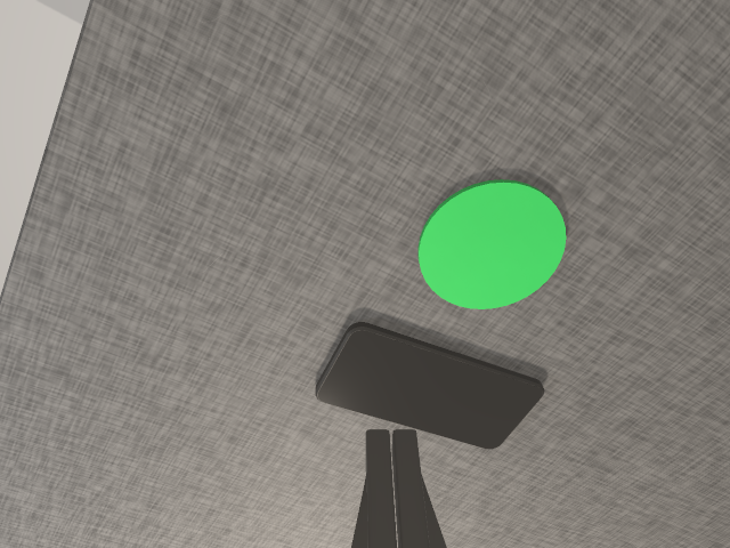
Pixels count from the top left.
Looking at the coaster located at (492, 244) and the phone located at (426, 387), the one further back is the phone.
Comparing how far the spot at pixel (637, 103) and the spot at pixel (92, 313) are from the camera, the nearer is the spot at pixel (637, 103).
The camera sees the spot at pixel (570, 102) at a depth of 12 in.
